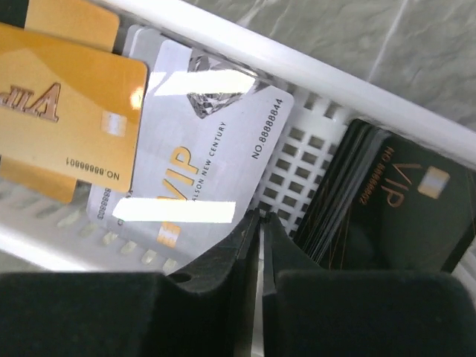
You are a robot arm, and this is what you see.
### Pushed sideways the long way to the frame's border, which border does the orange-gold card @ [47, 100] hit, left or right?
right

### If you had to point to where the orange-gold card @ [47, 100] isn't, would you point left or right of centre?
right

